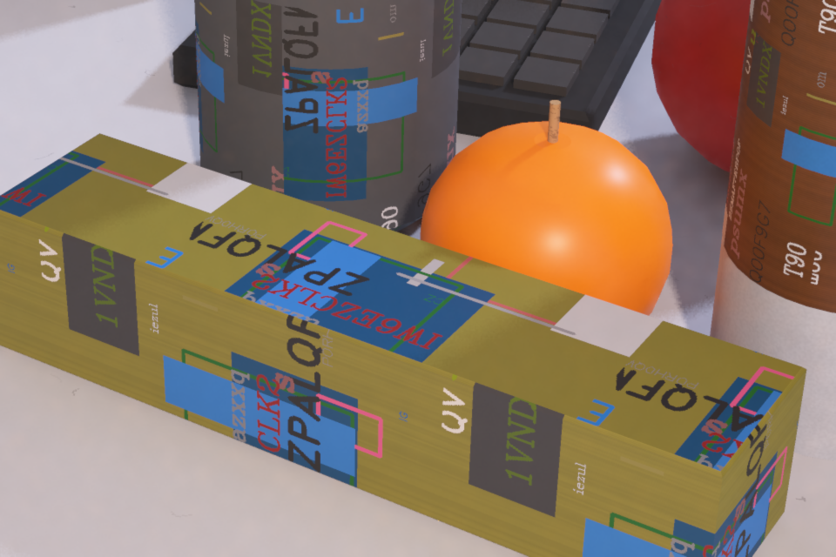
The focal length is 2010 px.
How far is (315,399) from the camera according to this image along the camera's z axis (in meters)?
0.446

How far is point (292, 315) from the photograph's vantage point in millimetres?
439

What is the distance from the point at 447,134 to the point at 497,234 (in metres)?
0.084

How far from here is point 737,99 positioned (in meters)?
0.538

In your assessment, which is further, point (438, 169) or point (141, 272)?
point (438, 169)

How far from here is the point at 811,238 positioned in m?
0.439

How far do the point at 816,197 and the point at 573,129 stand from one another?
0.072 m

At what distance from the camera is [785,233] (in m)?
0.443

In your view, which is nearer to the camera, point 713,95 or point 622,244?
point 622,244

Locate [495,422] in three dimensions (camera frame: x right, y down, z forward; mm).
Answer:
(16, 30, 421)

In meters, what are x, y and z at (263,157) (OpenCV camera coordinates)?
(-0.040, -0.032, 0.525)

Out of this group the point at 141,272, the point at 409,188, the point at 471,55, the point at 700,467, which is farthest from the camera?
the point at 471,55

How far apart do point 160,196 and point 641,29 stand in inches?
8.43

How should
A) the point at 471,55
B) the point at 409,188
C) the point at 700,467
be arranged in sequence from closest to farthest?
the point at 700,467 → the point at 409,188 → the point at 471,55

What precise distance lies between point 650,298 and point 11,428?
0.153m

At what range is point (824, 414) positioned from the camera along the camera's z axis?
0.460 metres

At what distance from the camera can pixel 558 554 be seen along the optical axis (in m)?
0.428

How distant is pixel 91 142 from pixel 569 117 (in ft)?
0.487

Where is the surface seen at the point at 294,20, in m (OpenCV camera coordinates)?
(-0.031, -0.064, 0.501)

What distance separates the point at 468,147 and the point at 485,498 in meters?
0.095

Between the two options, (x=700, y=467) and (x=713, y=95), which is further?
(x=713, y=95)

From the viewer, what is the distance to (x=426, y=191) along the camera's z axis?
0.541 metres

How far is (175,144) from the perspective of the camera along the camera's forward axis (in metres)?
0.587
